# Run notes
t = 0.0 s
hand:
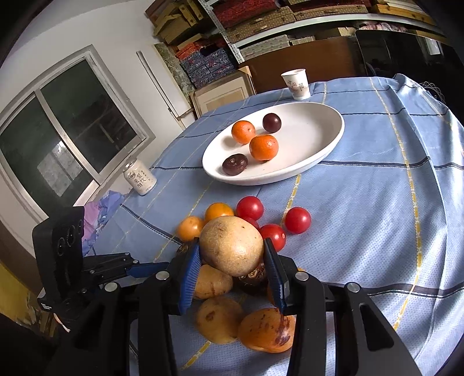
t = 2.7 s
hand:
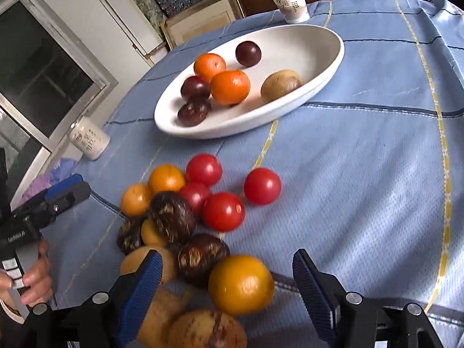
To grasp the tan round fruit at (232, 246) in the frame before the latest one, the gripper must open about 4 centimetres.
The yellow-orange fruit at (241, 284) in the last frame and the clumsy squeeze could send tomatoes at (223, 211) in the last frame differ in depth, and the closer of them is the yellow-orange fruit.
